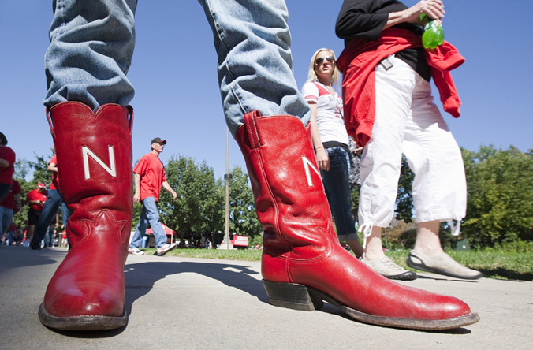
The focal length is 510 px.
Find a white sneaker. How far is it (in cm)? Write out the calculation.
Pixel: (441, 266)
Opposite edges: (407, 257), (482, 276)
Size in the image = sqrt((482 - 407)^2 + (276 - 257)^2) = 77 px
Physical size: about 21.5 cm
Depth = focal length * physical size / size in the image = 510 * 21.5 / 77 = 142.4 cm
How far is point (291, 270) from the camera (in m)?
0.893
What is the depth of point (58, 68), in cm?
88.6
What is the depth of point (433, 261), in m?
1.412
